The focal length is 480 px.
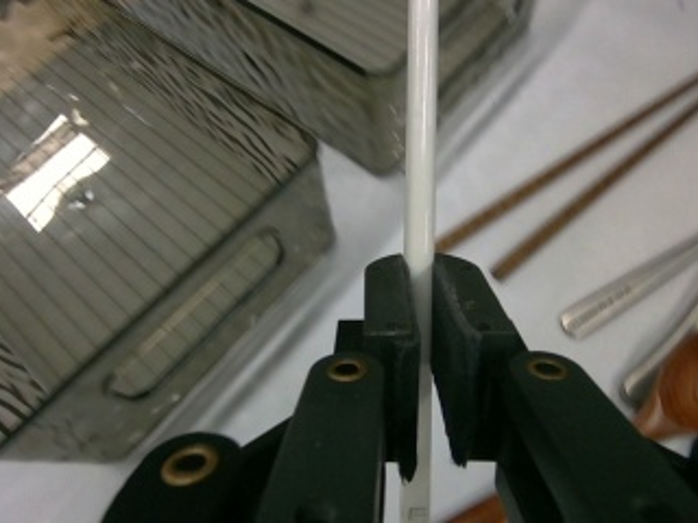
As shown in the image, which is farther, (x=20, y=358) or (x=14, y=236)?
(x=14, y=236)

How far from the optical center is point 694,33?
281 millimetres

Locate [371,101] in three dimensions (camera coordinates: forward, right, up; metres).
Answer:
(0.205, 0.010, 0.070)

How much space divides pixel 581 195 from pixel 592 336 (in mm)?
77

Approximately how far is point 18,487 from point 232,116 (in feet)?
0.627

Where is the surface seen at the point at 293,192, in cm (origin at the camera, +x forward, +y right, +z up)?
(18.4, -2.1, 2.6)

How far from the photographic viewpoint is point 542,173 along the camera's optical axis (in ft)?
0.825

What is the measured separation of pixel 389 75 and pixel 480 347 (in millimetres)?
152

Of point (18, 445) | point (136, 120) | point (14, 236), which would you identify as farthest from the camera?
point (136, 120)

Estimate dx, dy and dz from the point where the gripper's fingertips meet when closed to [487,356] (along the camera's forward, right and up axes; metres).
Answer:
(-0.043, 0.004, -0.007)

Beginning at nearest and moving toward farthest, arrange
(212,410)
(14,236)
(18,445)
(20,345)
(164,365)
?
1. (18,445)
2. (164,365)
3. (212,410)
4. (20,345)
5. (14,236)

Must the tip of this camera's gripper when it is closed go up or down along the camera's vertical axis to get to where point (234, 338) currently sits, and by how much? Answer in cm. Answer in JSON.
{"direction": "down", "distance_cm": 2.8}

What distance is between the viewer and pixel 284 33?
0.703 ft

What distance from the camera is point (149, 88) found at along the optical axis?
0.296 m

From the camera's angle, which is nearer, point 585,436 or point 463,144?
point 585,436

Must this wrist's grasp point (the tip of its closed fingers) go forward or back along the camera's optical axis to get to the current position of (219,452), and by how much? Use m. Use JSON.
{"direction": "back", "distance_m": 0.054}

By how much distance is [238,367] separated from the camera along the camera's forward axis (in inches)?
9.00

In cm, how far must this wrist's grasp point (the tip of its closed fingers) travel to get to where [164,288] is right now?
9.3

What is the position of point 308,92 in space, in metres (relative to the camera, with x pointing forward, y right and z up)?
(0.241, -0.020, 0.085)

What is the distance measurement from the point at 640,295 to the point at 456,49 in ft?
0.490

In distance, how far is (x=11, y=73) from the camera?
32.2 centimetres

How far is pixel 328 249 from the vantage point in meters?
0.247

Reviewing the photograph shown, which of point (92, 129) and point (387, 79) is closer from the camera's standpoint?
point (387, 79)

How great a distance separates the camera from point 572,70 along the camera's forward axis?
0.279m

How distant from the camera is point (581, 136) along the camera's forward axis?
260 mm

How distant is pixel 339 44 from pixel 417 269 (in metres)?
0.257

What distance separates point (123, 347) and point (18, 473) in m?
0.114
